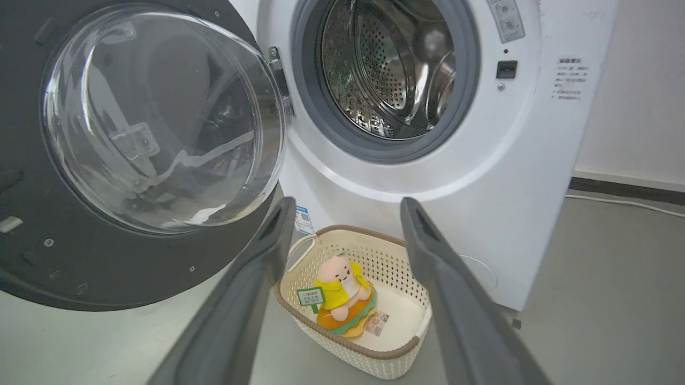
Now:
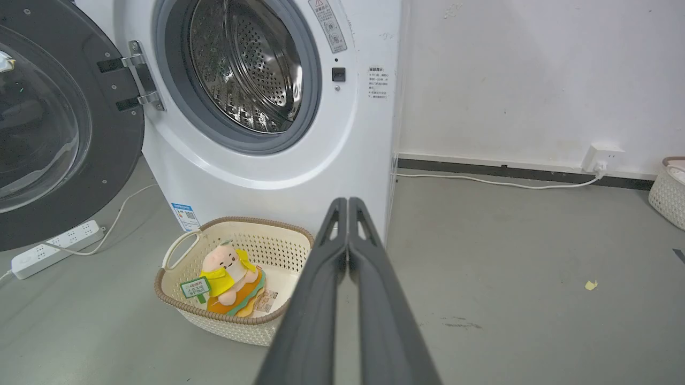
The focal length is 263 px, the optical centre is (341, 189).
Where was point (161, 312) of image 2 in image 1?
[274, 309]
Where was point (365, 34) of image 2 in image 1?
[562, 13]
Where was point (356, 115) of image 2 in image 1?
[526, 122]
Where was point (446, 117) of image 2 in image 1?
[615, 122]
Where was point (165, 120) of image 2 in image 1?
[293, 124]
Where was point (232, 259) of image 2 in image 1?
[347, 272]
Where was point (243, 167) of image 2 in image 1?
[365, 176]
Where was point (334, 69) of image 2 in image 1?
[500, 63]
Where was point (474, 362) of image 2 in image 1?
out of view
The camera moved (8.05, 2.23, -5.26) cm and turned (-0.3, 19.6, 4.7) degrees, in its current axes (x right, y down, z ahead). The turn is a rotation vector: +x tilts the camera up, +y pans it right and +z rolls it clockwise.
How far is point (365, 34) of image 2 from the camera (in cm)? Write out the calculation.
In image 1: (562, 13)
Lens distortion: too large to triangulate
Depth ≈ 37.3 cm
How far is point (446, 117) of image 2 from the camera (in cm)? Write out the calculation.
In image 1: (615, 122)
Lens distortion: too large to triangulate
Depth ≈ 92.7 cm
